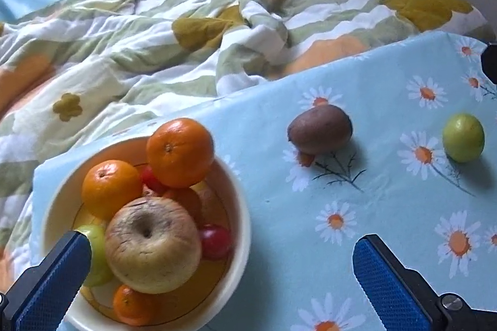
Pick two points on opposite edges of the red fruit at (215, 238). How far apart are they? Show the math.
Actual size: about 3.0 cm
Edges: (215, 223), (217, 260)
Apparent size = sqrt((217 - 215)^2 + (260 - 223)^2) = 37 px
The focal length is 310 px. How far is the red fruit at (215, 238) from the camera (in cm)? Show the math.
Depth = focal length * actual size / apparent size = 310 * 3.0 / 37 = 25.1 cm
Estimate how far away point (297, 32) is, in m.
0.725
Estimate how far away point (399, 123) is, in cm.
31.3
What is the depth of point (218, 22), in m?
0.708
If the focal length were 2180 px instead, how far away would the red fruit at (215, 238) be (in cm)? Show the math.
Depth = focal length * actual size / apparent size = 2180 * 3.0 / 37 = 176.8 cm
